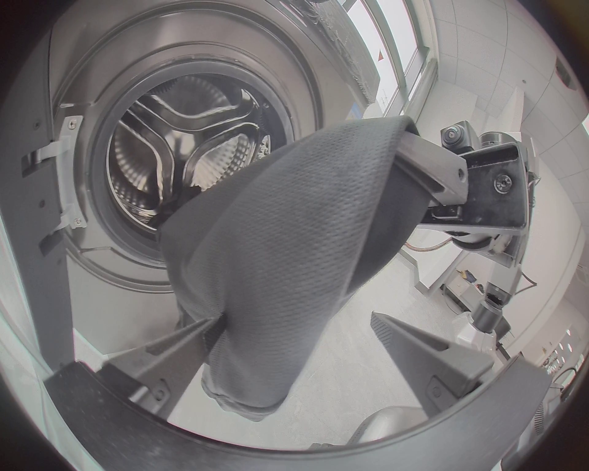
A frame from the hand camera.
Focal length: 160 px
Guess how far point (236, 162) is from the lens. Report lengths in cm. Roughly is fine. About 52 centimetres.
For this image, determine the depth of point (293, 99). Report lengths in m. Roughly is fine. About 0.20 metres.
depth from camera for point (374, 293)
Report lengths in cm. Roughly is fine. About 105 centimetres.
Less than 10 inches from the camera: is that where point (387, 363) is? Nope.
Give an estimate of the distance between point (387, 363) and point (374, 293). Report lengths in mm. About 536 millimetres.
